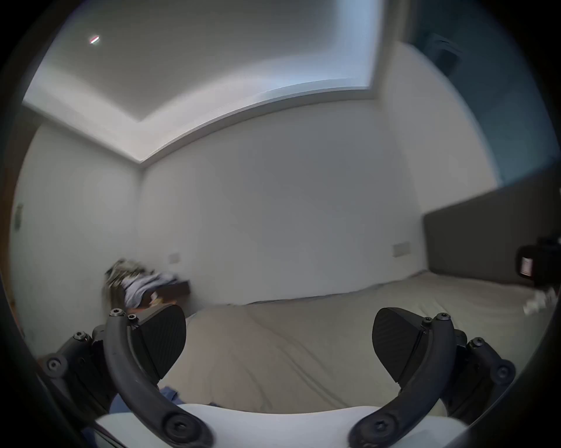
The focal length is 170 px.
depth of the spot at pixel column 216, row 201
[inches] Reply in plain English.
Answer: The camera sees the spot at pixel column 216, row 201 at a depth of 62.0 inches.
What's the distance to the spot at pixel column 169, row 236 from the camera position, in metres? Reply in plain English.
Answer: Relative to the camera, the spot at pixel column 169, row 236 sits at a depth of 1.657 metres.
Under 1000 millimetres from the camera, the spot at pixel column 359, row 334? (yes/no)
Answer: Yes.
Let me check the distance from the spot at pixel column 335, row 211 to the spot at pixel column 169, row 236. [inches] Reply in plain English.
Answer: The spot at pixel column 169, row 236 lies at a distance from the spot at pixel column 335, row 211 of about 70.3 inches.
